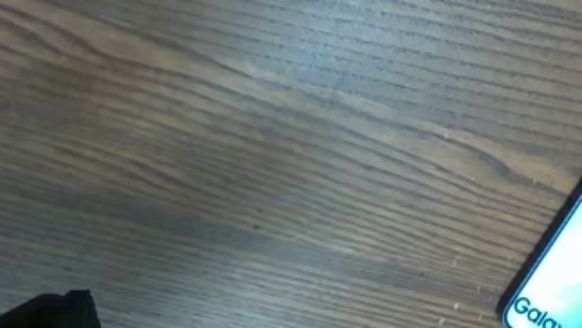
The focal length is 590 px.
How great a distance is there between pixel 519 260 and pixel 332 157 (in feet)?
0.372

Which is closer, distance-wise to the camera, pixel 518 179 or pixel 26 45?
pixel 26 45

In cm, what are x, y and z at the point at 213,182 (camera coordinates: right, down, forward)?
(-3.3, 0.8, 26.6)

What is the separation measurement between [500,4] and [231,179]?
15.0cm

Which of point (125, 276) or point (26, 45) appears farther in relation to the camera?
point (125, 276)

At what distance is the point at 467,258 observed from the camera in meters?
0.288

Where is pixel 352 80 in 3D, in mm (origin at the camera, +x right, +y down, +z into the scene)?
(28, -38, 264)

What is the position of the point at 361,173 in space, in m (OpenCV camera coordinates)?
(0.033, 0.004, 0.273)

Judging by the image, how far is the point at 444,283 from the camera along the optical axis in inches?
11.40

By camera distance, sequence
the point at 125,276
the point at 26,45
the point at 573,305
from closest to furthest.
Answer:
the point at 26,45, the point at 125,276, the point at 573,305

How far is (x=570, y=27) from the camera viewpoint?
0.272m

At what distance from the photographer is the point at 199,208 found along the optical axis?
10.54 inches

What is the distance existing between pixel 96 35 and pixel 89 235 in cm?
8.5

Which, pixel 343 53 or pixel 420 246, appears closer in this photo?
pixel 343 53

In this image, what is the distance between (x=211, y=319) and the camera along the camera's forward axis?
0.914 feet

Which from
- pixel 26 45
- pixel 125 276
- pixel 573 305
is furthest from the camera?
pixel 573 305

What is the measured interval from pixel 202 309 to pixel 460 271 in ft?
0.410

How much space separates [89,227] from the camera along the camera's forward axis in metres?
0.264

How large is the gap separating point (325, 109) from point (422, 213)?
2.77 inches

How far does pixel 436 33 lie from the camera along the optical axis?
0.264m

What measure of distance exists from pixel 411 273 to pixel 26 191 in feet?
0.576

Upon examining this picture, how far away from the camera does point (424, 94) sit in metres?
0.269

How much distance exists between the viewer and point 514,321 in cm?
28.9
